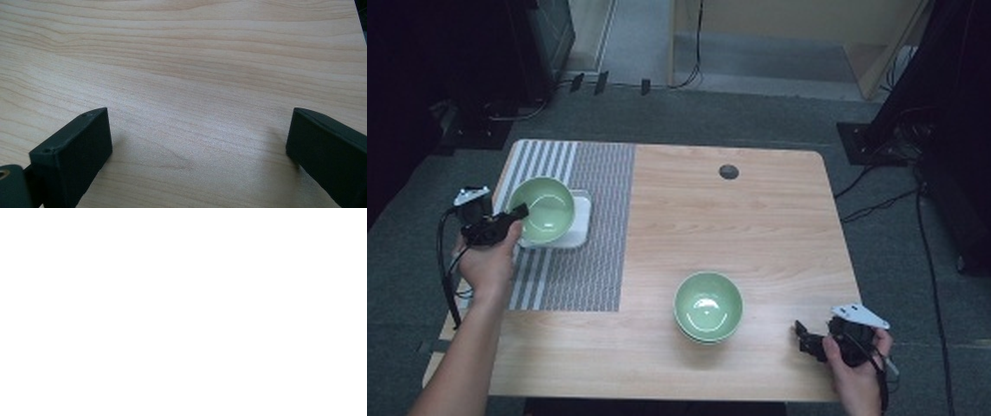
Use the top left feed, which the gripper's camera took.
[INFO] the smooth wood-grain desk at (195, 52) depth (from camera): 5.1 in
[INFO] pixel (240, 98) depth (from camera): 4.5 in
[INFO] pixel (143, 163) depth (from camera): 3.8 in
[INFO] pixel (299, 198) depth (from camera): 3.5 in
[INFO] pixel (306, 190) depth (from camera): 3.6 in
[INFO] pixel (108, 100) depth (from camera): 4.4 in
